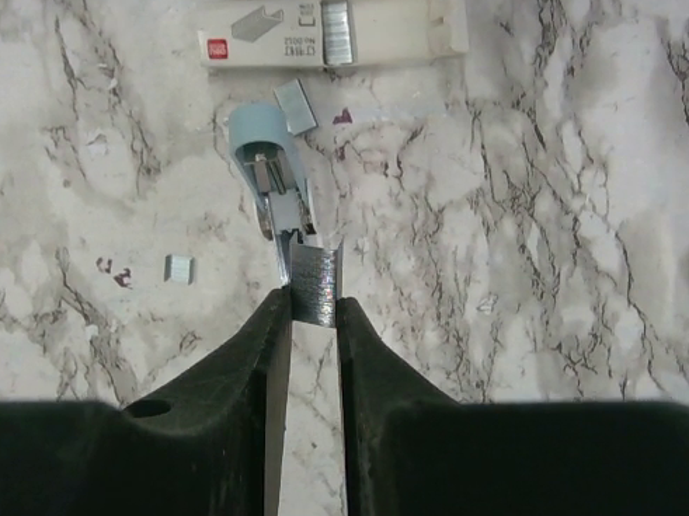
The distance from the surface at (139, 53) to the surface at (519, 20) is 18.0 centimetres.
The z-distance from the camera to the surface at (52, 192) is 27.1 centimetres.
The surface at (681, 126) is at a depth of 25.8 centimetres.
